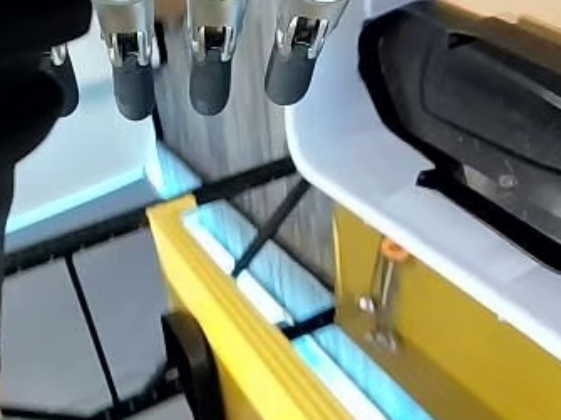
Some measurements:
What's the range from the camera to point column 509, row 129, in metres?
Roughly 0.423 metres
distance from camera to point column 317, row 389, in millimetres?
Roughly 544 millimetres
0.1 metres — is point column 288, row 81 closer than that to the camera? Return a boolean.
False
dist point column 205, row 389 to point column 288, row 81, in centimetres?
Roughly 63.1 centimetres
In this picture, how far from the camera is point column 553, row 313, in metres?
Roughly 0.399 metres
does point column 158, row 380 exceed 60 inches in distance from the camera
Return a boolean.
False
